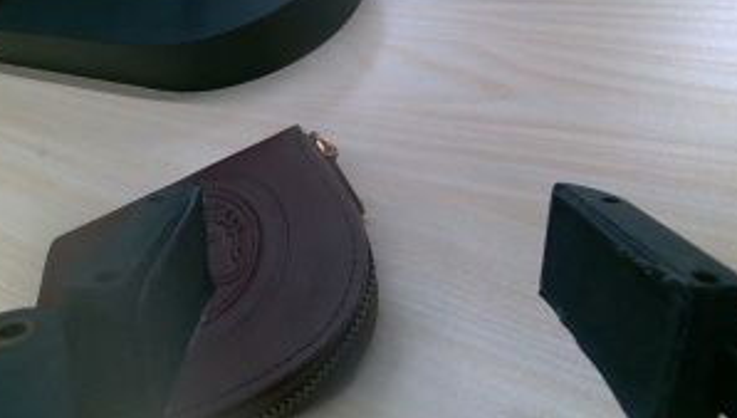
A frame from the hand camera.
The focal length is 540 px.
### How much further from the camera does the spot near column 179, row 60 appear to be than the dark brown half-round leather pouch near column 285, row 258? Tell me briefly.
That's about 8.7 centimeters.

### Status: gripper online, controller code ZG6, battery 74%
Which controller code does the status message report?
ZG6

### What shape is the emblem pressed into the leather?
The emblem is round.

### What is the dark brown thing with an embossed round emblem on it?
It is a small zippered leather pouch or wallet.

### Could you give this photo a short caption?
A robot gripper hovers with its jaws open near a brown zippered pouch on a pale wooden table.

